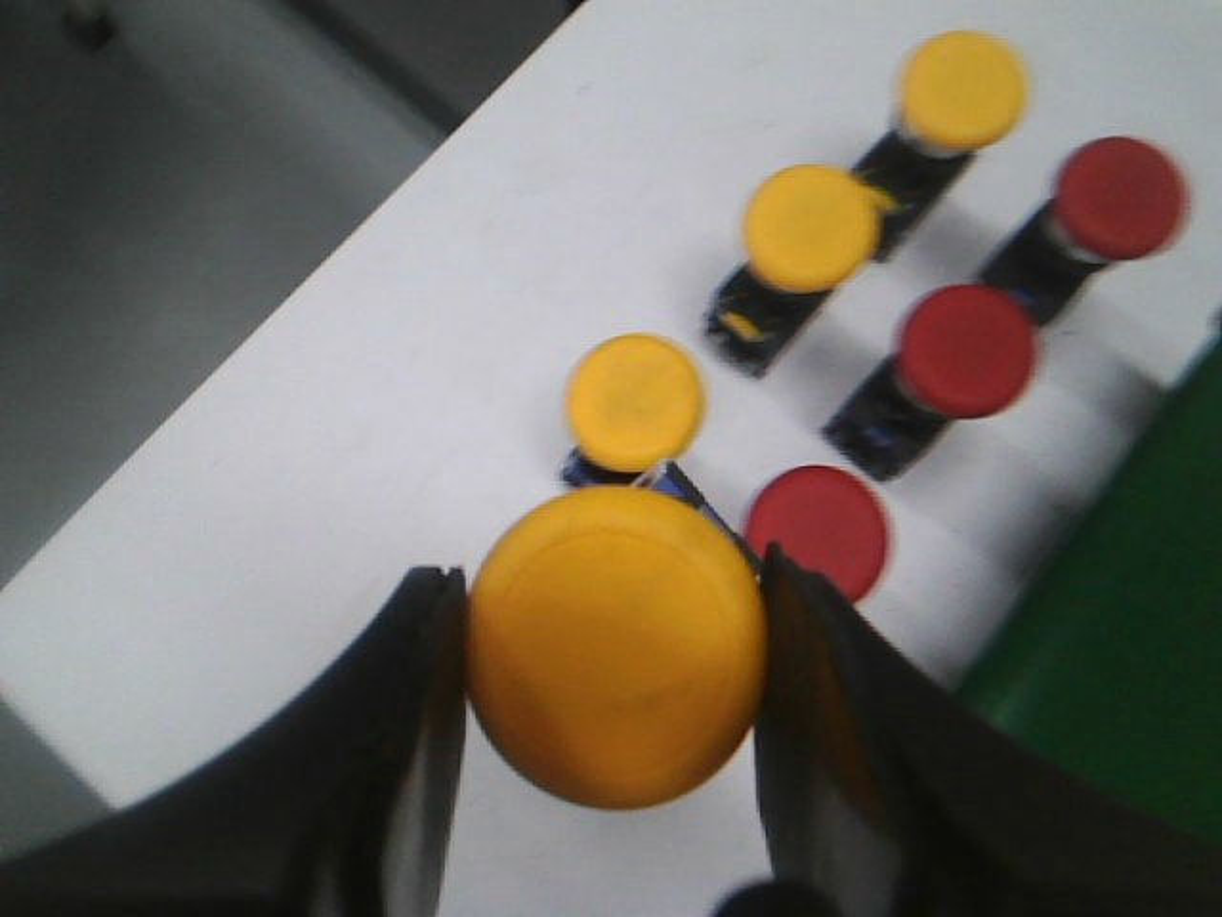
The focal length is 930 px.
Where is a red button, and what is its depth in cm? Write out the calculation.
Location: (816, 511)
Opposite edges: (760, 492), (885, 553)
Apparent size = √((885 - 760)² + (553 - 492)²) = 139 px
Actual size ≈ 3.5 cm
Distance = focal length × actual size / apparent size = 930 × 3.5 / 139 = 23.4 cm
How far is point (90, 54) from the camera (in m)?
1.229
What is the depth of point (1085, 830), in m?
0.067
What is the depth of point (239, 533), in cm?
31.1
